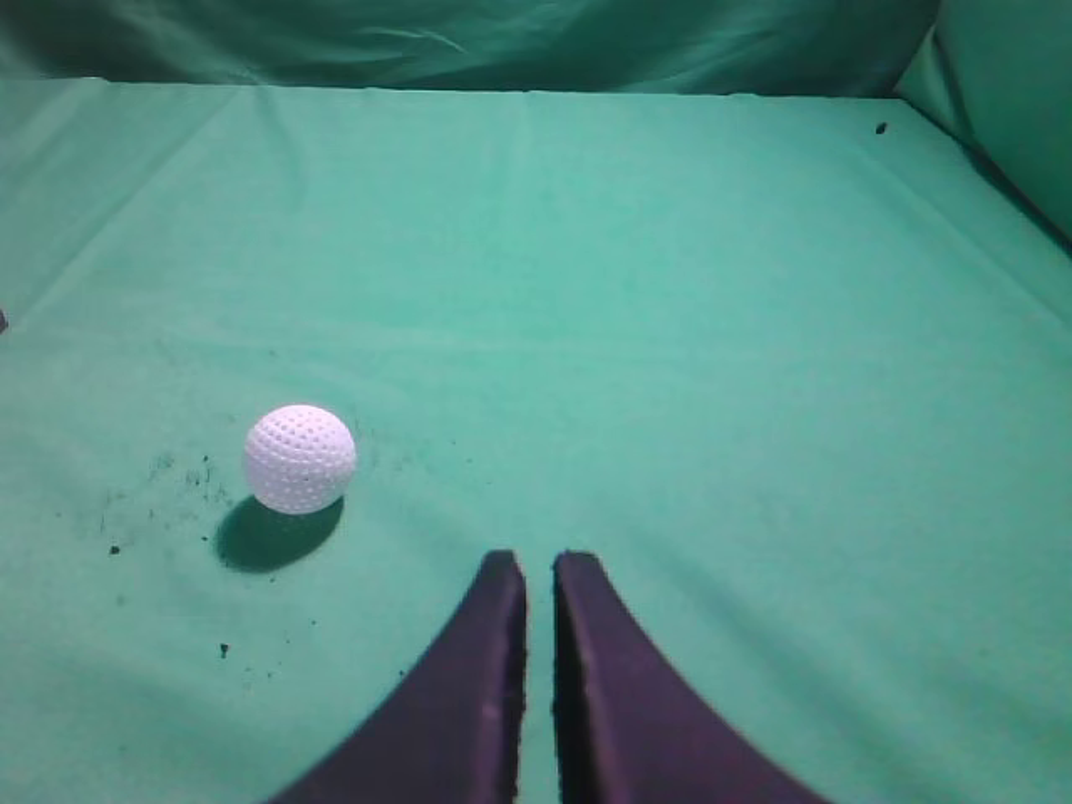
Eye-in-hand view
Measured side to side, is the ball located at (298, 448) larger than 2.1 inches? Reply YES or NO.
NO
